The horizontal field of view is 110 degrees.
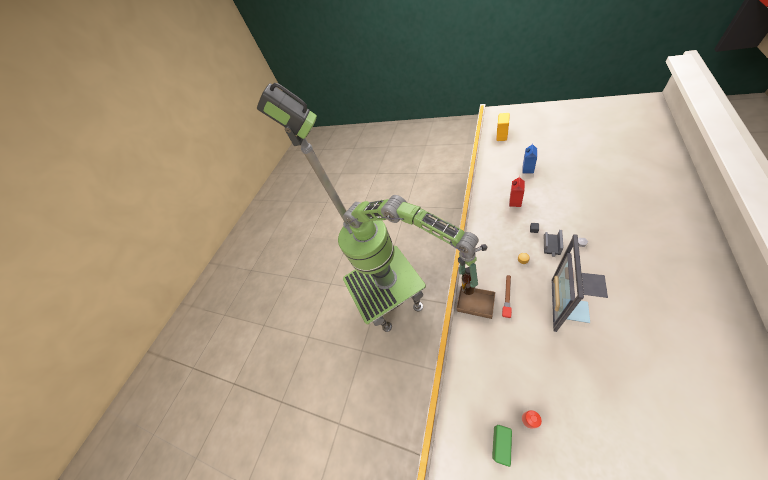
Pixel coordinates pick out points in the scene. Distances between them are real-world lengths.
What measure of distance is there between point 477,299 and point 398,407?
1246 mm

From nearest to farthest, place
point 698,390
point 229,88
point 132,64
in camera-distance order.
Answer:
1. point 698,390
2. point 132,64
3. point 229,88

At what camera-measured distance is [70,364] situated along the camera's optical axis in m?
2.629

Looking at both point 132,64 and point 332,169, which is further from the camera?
point 332,169

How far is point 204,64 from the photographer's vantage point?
354.7cm

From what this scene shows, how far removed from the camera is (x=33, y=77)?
2.275 metres

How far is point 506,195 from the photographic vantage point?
80.73 inches

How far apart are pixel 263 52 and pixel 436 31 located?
2.734 meters

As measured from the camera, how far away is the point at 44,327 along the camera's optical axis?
96.56 inches

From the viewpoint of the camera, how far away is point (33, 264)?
7.749 feet

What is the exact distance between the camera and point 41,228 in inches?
93.94

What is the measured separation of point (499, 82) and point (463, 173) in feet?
4.643

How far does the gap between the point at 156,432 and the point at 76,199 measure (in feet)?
7.670

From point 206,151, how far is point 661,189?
15.284 ft

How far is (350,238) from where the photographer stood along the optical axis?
6.051 ft

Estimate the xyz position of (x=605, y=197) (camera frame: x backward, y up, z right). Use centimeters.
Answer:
(-183.2, 28.4, 148.1)

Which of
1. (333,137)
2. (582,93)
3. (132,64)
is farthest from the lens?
(333,137)

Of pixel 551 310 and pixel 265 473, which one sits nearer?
pixel 551 310

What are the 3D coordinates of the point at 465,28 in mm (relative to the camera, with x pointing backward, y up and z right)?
(-3360, 2594, 1000)

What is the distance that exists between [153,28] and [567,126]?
4353 mm

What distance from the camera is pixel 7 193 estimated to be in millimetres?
2204

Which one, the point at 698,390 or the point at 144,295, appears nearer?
the point at 698,390

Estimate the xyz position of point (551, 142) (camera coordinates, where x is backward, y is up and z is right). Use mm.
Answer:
(-2241, 798, 1370)
